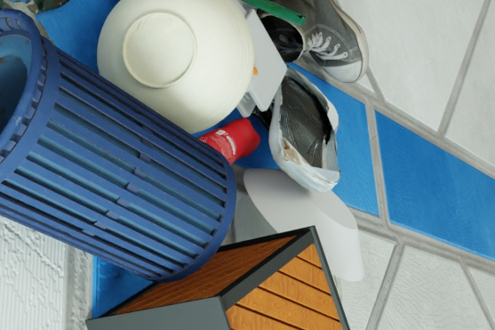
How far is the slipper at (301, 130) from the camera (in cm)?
96.5
